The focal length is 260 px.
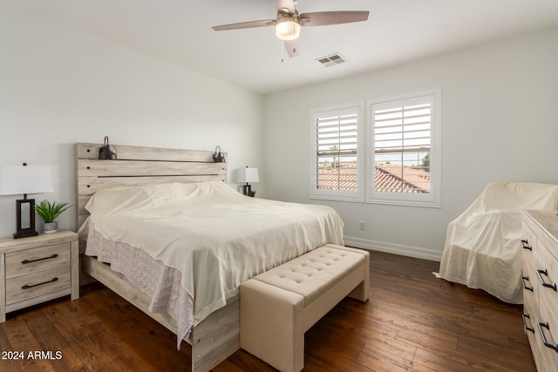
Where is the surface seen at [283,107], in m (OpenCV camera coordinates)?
(0.09, -1.47, 4.94)

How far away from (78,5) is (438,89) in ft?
13.2

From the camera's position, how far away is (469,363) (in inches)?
64.3

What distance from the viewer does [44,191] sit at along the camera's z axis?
7.61ft

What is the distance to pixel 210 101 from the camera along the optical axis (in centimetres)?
421

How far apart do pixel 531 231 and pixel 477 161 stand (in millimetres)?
1873

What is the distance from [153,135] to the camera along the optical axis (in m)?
3.51

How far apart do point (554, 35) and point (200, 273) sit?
4.12 m

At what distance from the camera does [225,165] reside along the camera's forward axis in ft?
14.2

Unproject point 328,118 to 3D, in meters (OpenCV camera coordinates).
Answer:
(0.82, -1.14, 4.41)

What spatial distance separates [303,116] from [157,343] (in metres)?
3.89

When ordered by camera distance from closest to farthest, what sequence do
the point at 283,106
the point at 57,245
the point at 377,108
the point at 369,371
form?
the point at 369,371 → the point at 57,245 → the point at 377,108 → the point at 283,106

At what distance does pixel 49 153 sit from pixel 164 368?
2406 mm

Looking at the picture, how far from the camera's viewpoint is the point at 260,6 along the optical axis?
7.87ft

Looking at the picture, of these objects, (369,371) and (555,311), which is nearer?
(555,311)

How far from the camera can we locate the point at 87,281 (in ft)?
9.28

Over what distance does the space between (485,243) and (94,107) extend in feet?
14.1

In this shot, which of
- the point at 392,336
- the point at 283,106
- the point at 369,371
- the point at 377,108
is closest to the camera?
the point at 369,371

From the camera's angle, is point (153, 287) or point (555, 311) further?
point (153, 287)

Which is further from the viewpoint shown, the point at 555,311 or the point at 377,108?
the point at 377,108

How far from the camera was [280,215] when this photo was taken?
250cm

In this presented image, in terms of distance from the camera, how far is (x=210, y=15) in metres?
2.54

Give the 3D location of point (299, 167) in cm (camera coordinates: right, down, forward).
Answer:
(37, -33, 478)
